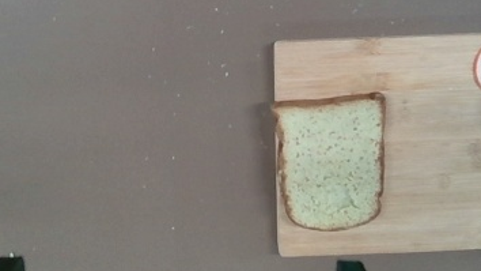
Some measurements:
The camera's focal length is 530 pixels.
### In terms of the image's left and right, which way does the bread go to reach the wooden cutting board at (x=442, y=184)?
right

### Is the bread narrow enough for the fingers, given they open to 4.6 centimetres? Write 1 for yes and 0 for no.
0

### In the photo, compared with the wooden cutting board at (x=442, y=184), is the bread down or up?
up

